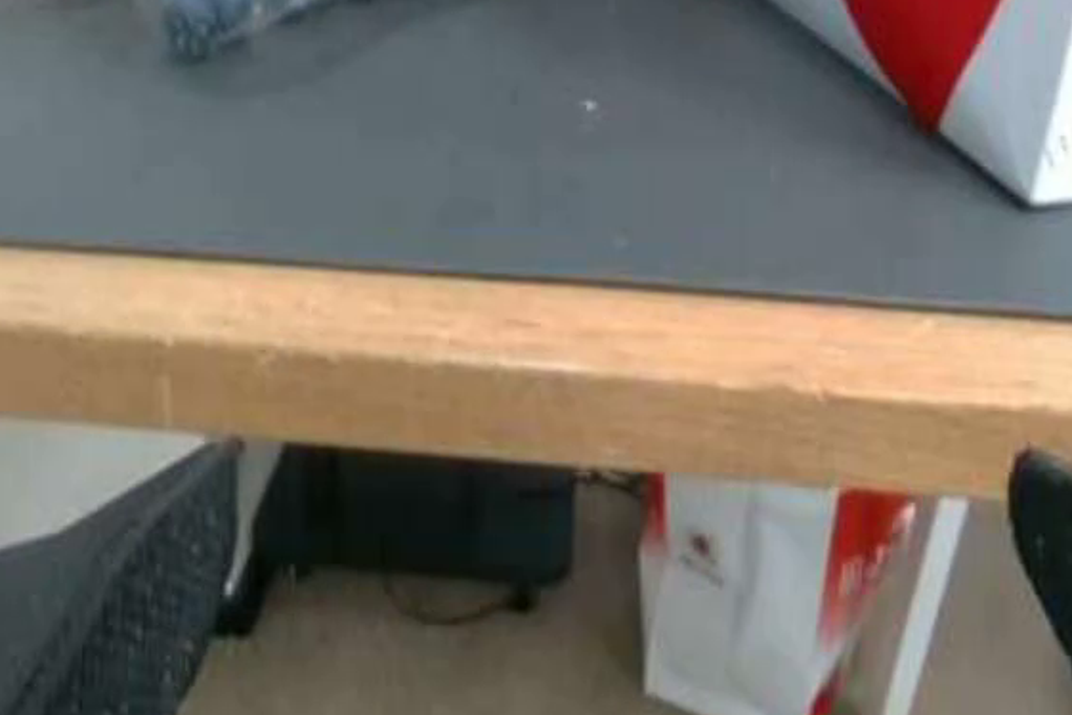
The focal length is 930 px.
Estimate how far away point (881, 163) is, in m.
0.30
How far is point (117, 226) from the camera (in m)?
0.26
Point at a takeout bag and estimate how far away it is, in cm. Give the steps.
Location: (761, 572)
Edge pixels: (642, 541), (857, 632)
Span in the image = sqrt((857 - 642)^2 + (632 - 541)^2) = 233 px
True span ≈ 26.4 cm
Distance = focal length * true span / span in the image = 930 * 26.4 / 233 = 105.4 cm
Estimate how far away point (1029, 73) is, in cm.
27.3
